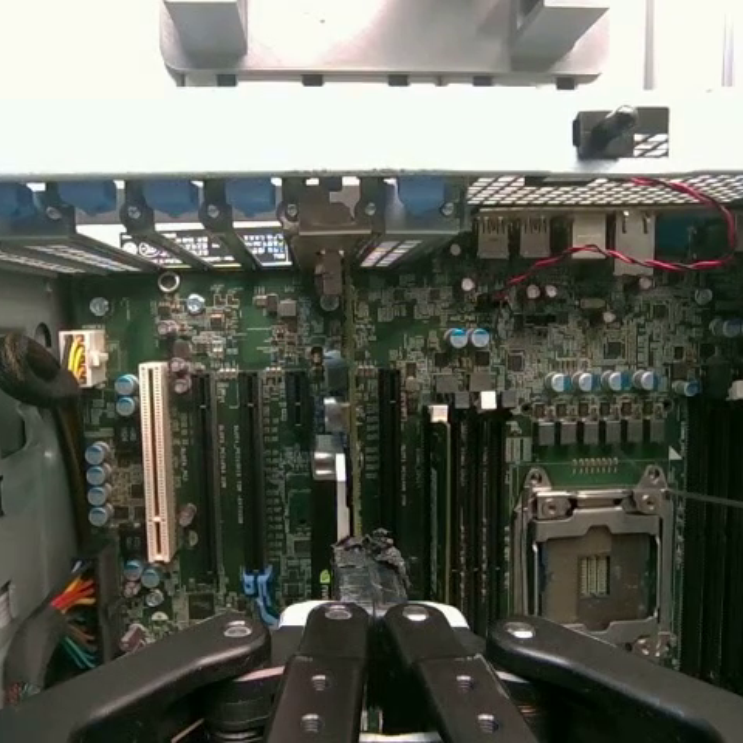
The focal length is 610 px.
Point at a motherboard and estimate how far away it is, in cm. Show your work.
Position in the image: (480, 409)
Edges: (83, 428), (690, 442)
Span in pixels = √((690 − 83)² + (442 − 428)²) = 607 px
Actual span ≈ 27.6 cm
Depth = focal length × actual span ÷ span in pixels = 610 × 27.6 ÷ 607 = 27.7 cm
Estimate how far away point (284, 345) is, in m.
0.270
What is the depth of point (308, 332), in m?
0.270
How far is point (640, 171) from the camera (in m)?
0.122
